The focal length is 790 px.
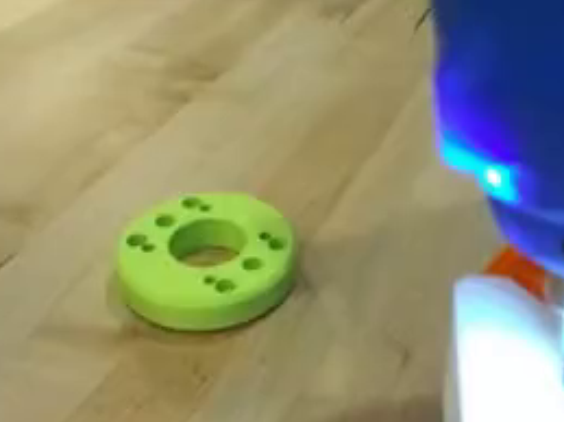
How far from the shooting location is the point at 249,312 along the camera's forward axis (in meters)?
0.385

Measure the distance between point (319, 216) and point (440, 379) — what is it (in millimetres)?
133

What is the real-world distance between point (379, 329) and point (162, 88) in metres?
0.274

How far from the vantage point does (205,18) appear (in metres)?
0.673

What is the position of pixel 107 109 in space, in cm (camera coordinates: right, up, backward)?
(-11.4, 6.8, -55.5)

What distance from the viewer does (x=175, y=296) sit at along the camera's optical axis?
38.0 centimetres

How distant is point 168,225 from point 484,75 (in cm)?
35.8

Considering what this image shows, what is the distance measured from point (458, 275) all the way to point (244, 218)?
0.116m

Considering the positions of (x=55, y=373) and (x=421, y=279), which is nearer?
(x=55, y=373)

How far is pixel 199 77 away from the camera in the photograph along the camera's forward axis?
590 millimetres

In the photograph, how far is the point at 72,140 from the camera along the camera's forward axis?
52.6 centimetres

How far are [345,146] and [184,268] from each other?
0.538ft

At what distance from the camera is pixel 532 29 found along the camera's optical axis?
7.6cm

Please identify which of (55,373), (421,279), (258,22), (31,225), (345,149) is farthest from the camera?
(258,22)

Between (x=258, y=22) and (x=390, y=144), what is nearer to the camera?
(x=390, y=144)

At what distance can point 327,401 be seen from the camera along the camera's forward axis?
352 millimetres

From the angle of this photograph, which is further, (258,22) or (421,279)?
(258,22)

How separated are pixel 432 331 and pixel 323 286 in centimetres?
6.2

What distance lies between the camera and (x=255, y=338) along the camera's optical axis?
38.4 centimetres

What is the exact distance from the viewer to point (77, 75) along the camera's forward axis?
59.5 cm

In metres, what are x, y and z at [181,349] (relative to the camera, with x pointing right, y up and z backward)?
(-0.045, -0.063, -0.381)

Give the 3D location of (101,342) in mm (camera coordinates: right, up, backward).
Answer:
(-81, -60, -388)

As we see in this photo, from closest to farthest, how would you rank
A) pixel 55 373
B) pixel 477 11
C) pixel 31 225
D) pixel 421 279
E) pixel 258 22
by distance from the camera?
pixel 477 11, pixel 55 373, pixel 421 279, pixel 31 225, pixel 258 22
